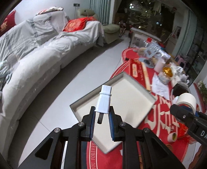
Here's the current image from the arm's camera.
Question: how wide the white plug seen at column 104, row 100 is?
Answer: 16 mm

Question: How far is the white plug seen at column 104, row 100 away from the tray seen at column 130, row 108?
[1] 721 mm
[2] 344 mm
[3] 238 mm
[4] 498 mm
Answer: 3

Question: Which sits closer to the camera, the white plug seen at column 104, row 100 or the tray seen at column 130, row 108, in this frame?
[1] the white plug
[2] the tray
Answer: 1

